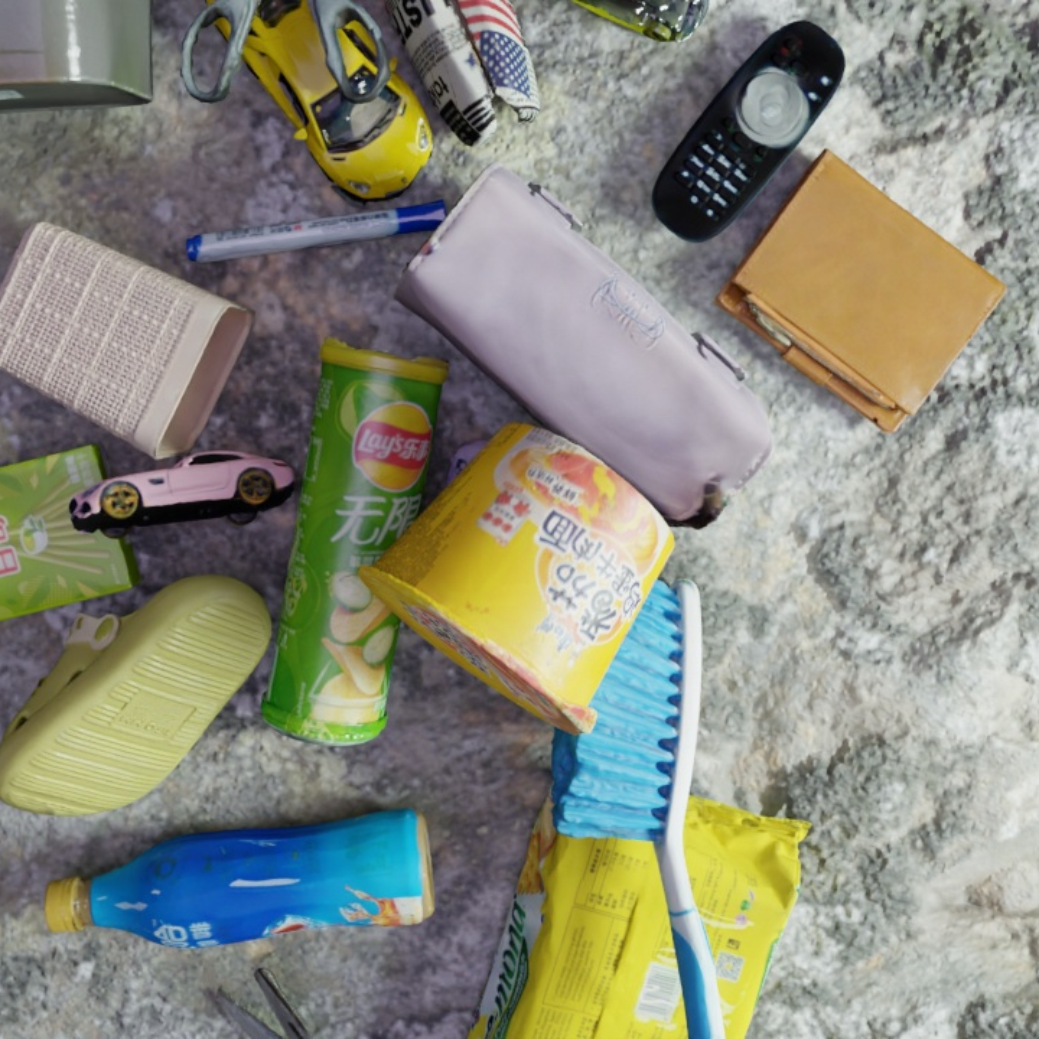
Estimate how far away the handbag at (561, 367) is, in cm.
68.8
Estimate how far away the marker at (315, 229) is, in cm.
73.9
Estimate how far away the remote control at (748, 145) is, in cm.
73.5
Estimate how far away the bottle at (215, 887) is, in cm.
76.0
